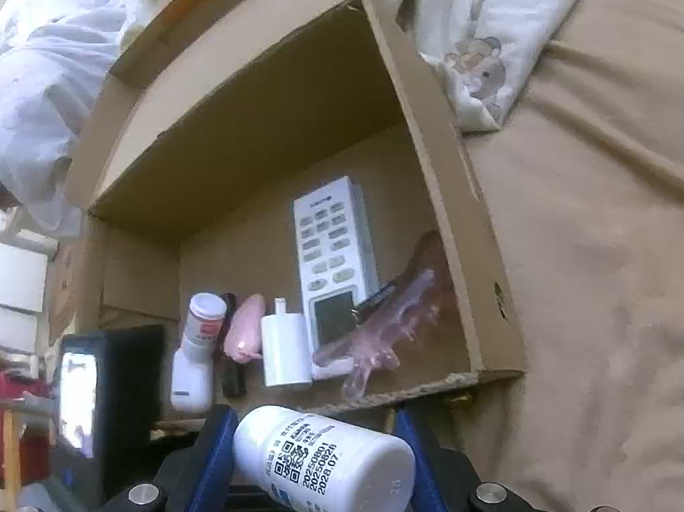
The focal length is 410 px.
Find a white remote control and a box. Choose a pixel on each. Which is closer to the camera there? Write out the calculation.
White remote control: pixel (334, 251), depth ≈ 24.8 cm
Box: pixel (271, 83), depth ≈ 21.2 cm
Comparison: 21.2 < 24.8
Answer: box
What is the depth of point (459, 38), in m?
0.227
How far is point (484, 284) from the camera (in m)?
0.140
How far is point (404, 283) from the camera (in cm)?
22.3
